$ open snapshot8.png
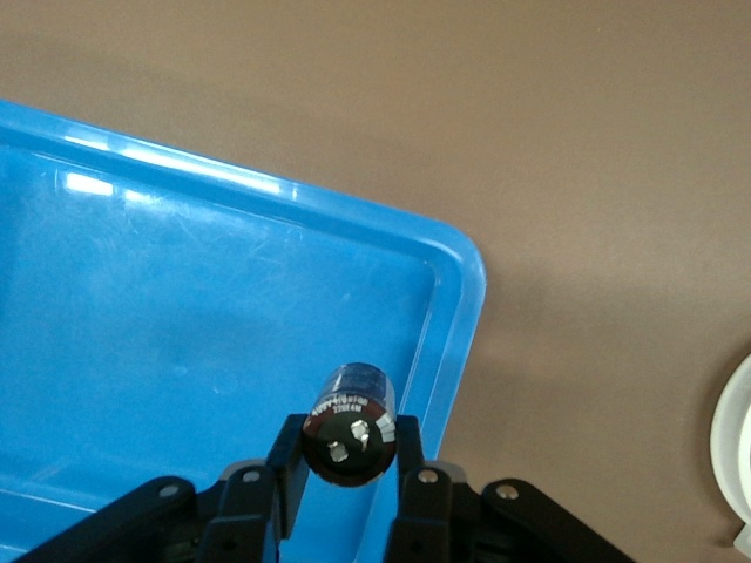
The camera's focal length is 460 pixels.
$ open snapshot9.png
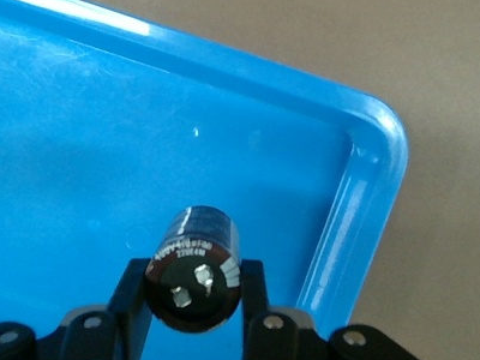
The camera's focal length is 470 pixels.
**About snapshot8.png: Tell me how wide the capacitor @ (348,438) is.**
Somewhere near 2.9 centimeters.

